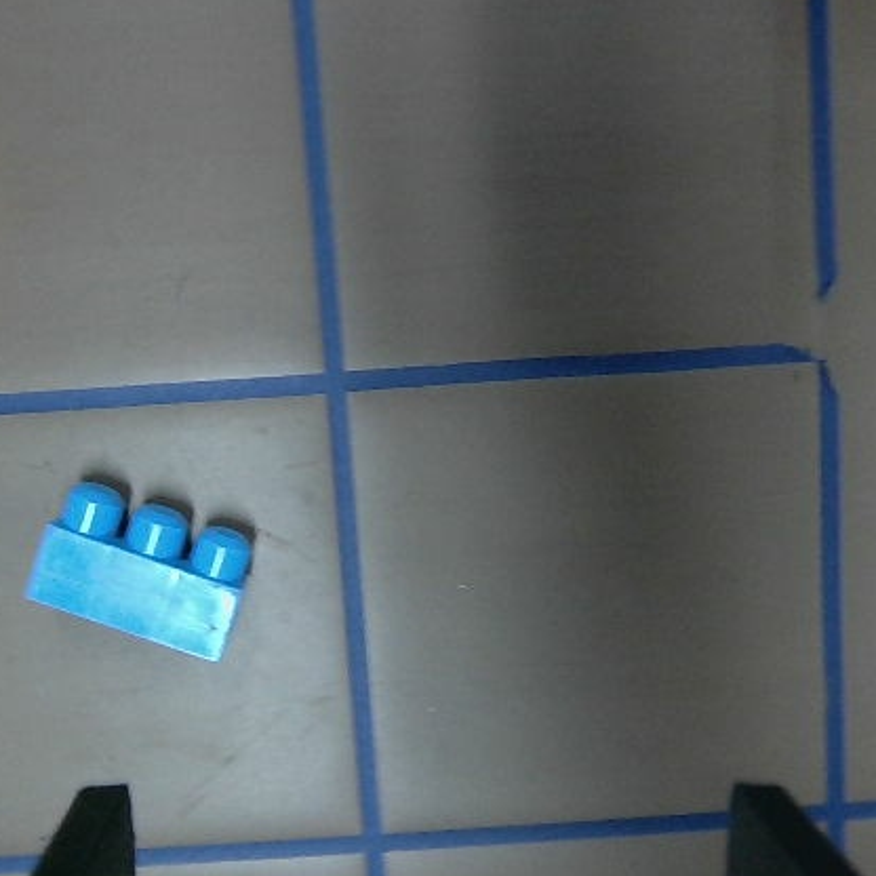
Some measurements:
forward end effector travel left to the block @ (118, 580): 0.294 m
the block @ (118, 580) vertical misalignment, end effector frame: 0.038 m down
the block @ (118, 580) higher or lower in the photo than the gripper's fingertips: higher
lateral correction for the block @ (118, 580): 0.128 m to the left
